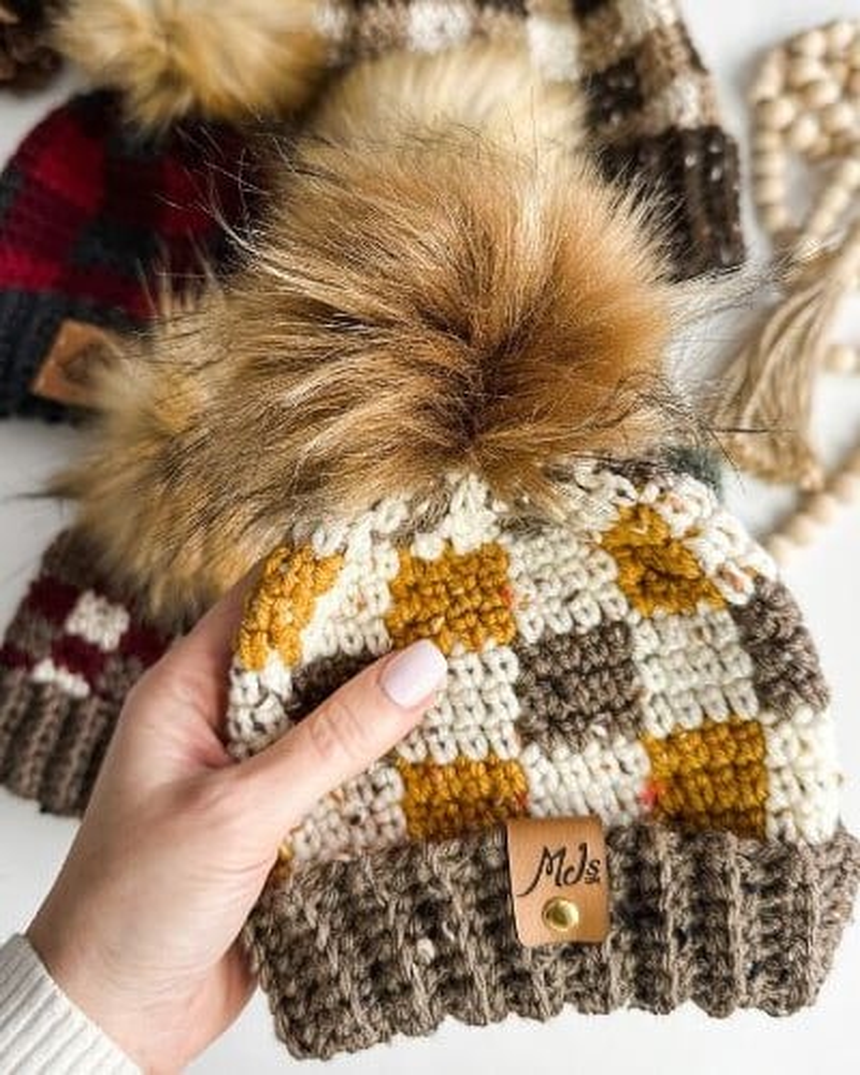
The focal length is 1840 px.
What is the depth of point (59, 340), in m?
0.728
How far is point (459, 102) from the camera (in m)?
0.651
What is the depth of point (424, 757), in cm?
57.0
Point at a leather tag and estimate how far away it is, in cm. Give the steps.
Position in the image: (557, 880)
Endpoints: (551, 818), (566, 942)
Size in pixels = √((566 - 551)² + (942 - 818)²) = 125 px
Physical size ≈ 3.8 cm
Depth = focal length · physical size / size in pixels = 1840 · 3.8 / 125 = 55.9 cm
